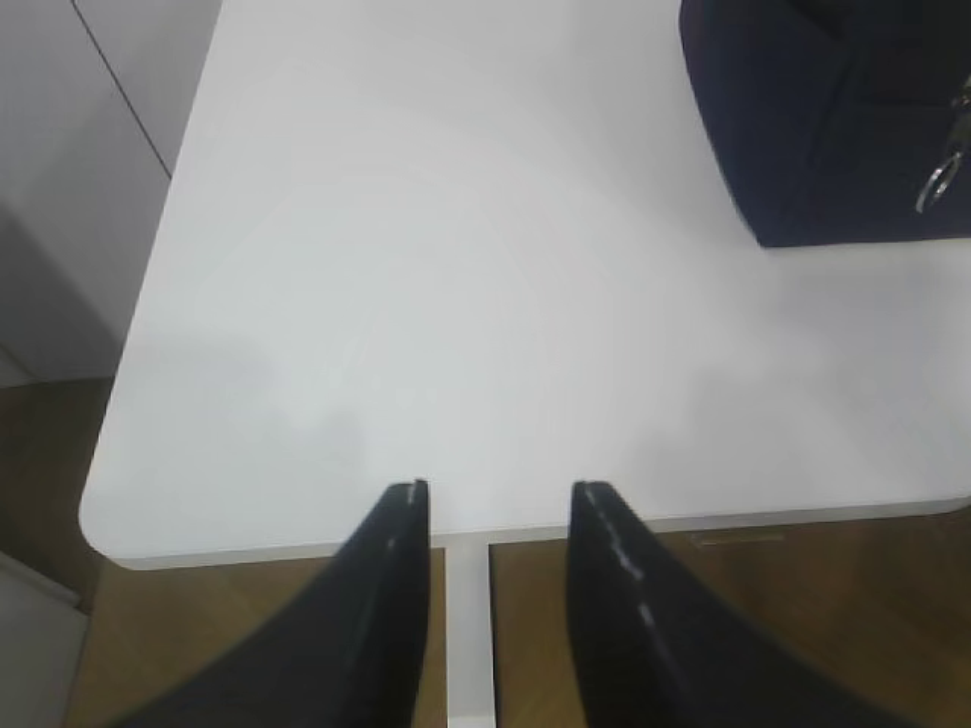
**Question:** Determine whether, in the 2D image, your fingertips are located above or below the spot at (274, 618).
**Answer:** above

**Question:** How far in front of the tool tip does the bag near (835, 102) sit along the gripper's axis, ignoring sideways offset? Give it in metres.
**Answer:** 0.247

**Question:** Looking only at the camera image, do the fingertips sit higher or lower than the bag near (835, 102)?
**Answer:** lower

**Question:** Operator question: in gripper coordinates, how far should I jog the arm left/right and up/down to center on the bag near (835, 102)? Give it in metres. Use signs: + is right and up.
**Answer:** [0.150, 0.051]

